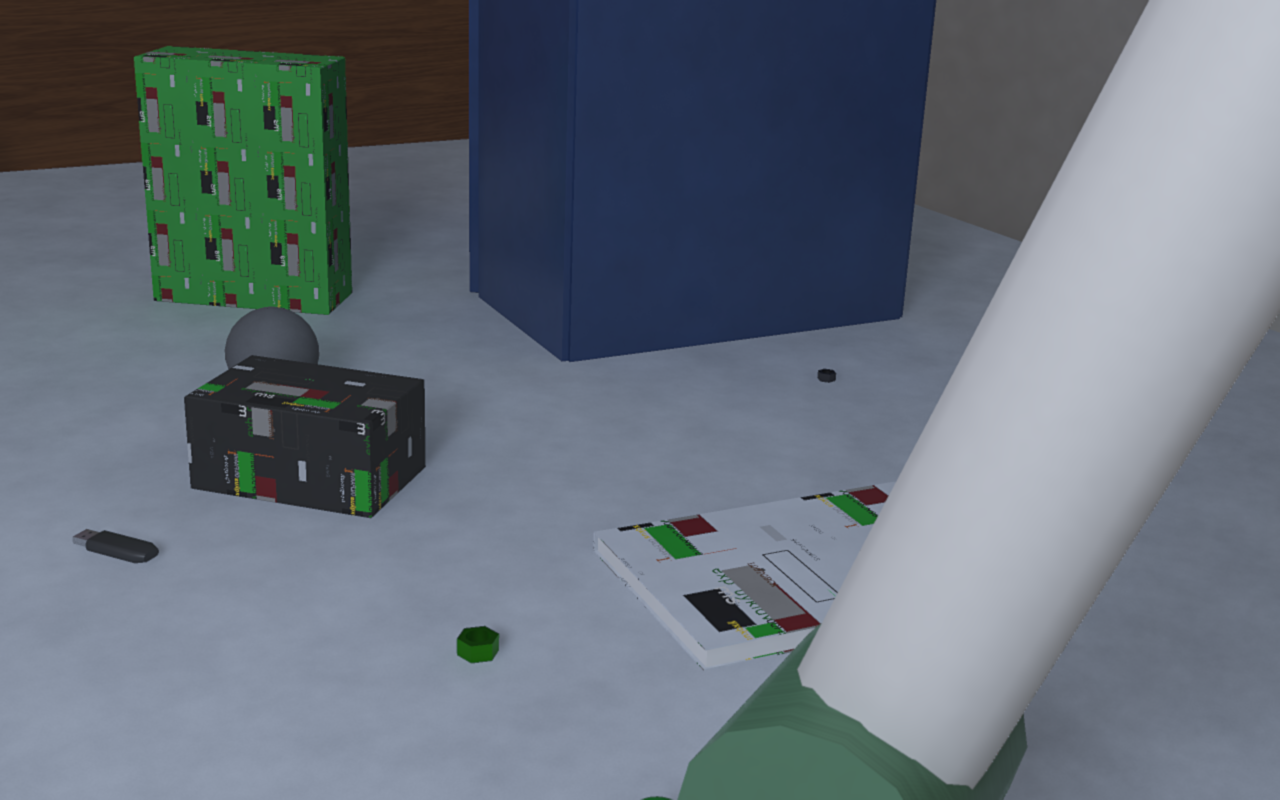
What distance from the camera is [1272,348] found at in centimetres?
130.1

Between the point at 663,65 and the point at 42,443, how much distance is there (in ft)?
1.72

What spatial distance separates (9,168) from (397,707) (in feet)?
12.01

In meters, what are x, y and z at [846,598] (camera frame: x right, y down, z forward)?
(0.060, 0.058, 0.440)

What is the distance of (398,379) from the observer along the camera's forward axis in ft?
3.18

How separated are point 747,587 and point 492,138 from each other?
1.887 feet

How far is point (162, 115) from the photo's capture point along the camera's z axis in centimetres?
124.0

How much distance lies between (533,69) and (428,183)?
23.63 inches

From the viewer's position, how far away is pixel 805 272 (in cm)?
127.2

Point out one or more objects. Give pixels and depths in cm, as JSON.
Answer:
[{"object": "box", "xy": [306, 435], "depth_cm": 91.2}, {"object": "plug", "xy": [116, 545], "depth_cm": 85.7}]

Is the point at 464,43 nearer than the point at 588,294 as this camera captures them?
No

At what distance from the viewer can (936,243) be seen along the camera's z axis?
1586mm

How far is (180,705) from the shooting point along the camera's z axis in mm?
723

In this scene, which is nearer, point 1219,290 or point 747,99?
point 1219,290

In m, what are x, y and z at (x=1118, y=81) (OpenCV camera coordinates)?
(0.115, -0.076, 0.362)

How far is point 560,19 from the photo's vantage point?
3.660 feet

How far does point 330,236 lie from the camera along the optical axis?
1269 millimetres

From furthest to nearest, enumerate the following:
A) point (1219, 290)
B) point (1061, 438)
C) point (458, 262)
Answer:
point (458, 262)
point (1061, 438)
point (1219, 290)
